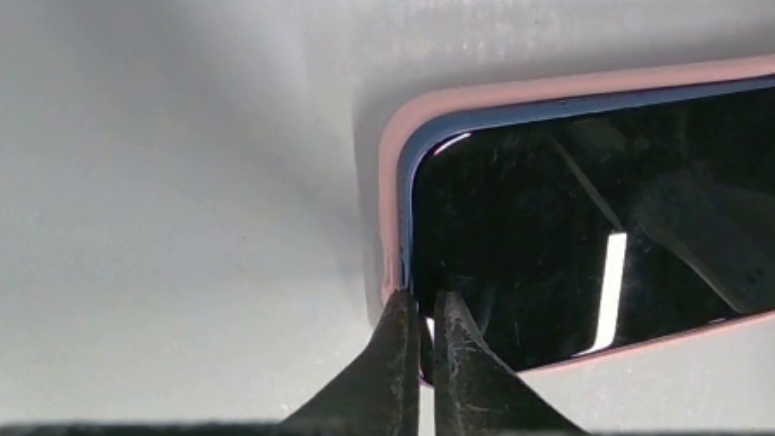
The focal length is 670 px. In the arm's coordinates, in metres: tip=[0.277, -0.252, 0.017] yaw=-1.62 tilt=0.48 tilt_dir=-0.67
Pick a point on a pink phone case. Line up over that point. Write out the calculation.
Pink phone case: pixel (431, 104)
Spot straight below the gripper: (413, 270)
Offset right in the picture ≈ 0.004 m
Offset up in the picture ≈ 0.041 m
Picture right, in the arm's axes = (cos(yaw), sin(yaw)) = (cos(-1.62), sin(-1.62)) = (-0.049, -0.999)
Picture up, in the arm's axes = (-sin(yaw), cos(yaw)) = (0.999, -0.049)
Move = offset right * picture right + offset up * picture up = 0.004 * (-0.049, -0.999) + 0.041 * (0.999, -0.049) = (0.041, -0.006) m
Target = tip + move = (0.277, -0.252) + (0.041, -0.006) = (0.318, -0.258) m
Length of the move = sqrt(0.041^2 + (-0.006)^2) = 0.041 m
Lined up before the move (within 0.02 m)? 0.041 >= 0.02, so no
